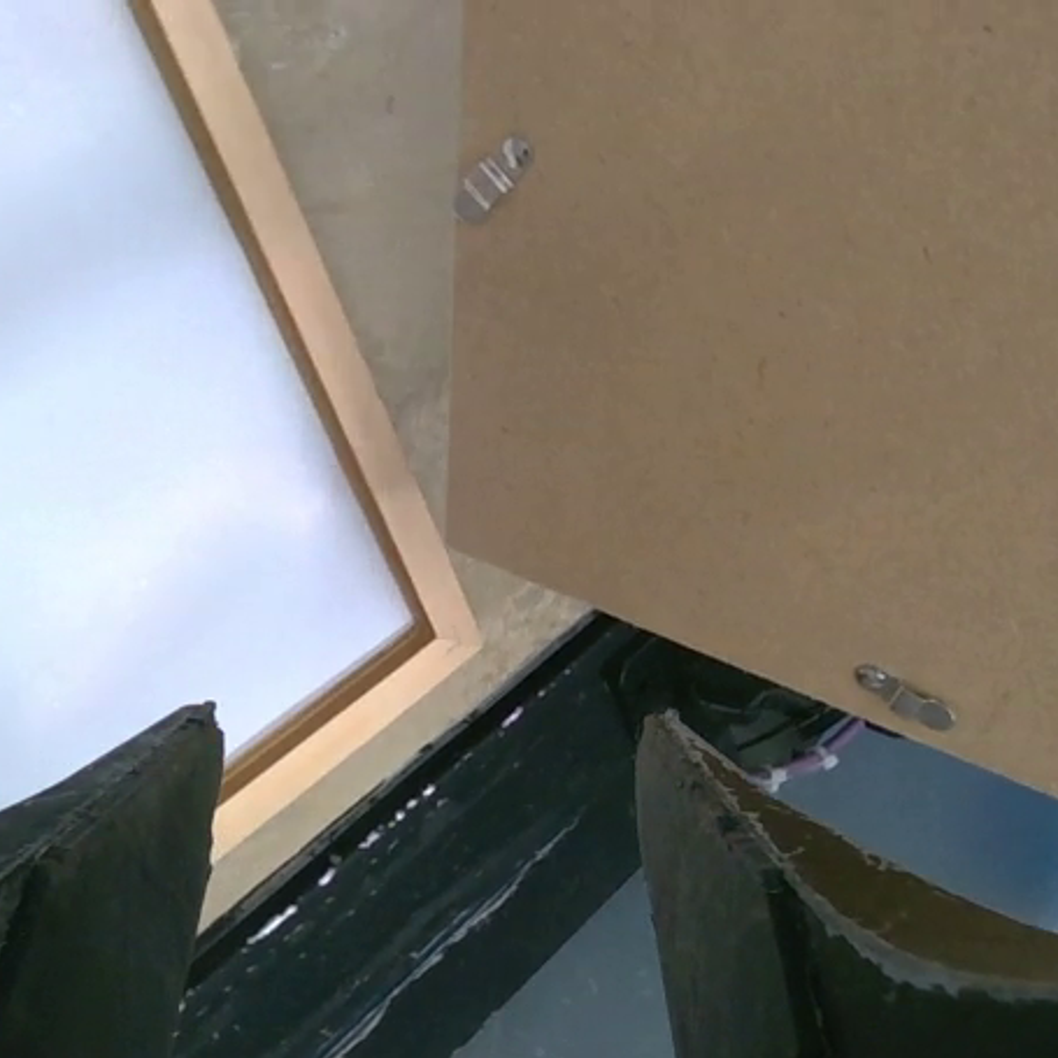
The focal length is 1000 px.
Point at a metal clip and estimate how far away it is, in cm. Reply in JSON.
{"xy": [908, 703], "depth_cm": 22.7}
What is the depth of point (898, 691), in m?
0.228
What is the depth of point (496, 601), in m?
0.361
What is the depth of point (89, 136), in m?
0.245
